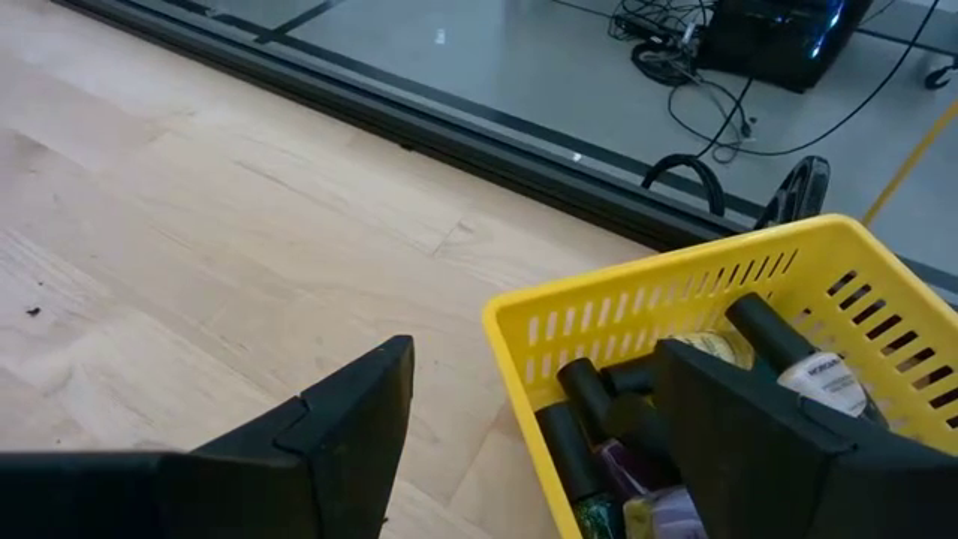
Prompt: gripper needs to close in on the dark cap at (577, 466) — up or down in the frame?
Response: down

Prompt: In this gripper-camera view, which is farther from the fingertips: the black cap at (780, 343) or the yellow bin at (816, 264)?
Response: the yellow bin

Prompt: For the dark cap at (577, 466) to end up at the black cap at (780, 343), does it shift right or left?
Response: right

